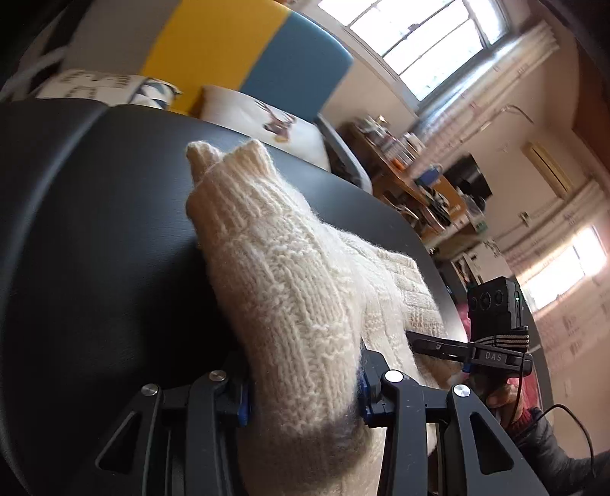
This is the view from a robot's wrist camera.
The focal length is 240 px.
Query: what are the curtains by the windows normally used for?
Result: they're used to block light and give privacy.
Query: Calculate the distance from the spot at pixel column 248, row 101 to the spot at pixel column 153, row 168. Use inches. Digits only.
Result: 24.1
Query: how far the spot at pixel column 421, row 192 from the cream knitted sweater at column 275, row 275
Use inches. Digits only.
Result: 62.6
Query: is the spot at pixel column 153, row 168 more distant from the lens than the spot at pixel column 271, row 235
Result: Yes
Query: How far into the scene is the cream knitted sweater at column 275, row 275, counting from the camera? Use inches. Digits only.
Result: 3.4
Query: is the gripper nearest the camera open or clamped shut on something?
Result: its jaws are closed around a piece of cream knitwear.
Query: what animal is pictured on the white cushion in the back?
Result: a deer with antlers
